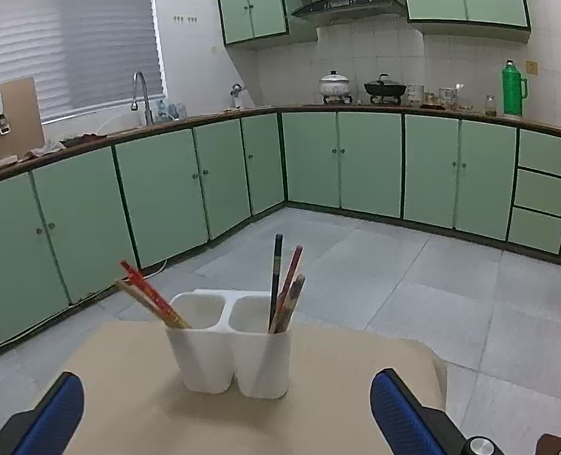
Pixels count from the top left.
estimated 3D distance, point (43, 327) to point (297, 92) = 2.65 m
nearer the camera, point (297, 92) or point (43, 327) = Point (43, 327)
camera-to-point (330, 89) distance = 2.48 m
